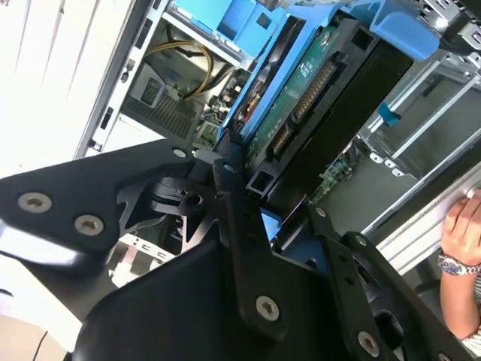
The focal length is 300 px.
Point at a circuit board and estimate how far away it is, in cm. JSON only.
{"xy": [291, 94], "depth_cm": 12.3}
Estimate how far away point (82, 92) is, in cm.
45.7
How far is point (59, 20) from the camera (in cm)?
40.6
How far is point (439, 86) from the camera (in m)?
0.405
